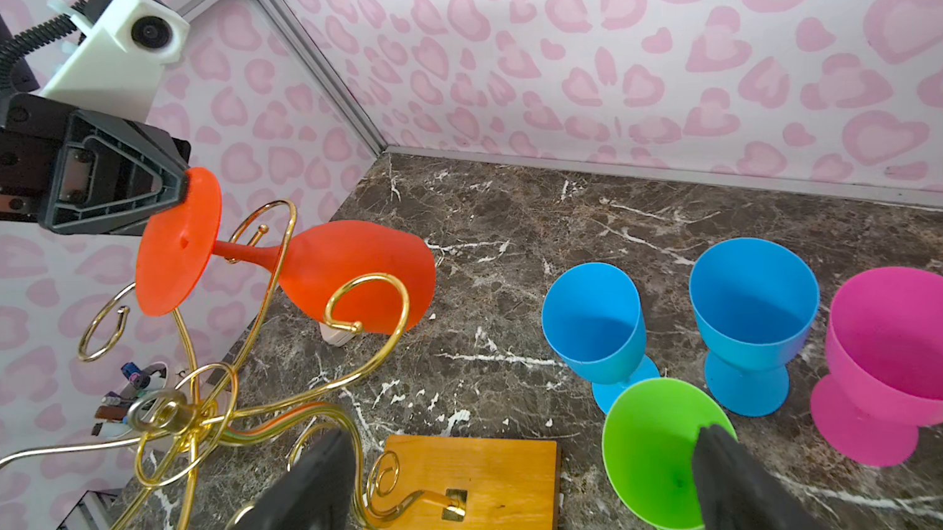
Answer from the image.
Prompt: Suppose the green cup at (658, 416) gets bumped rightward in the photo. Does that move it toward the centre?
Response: no

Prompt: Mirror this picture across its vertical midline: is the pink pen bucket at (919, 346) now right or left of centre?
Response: left

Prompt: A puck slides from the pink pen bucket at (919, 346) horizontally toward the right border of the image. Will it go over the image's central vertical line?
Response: no

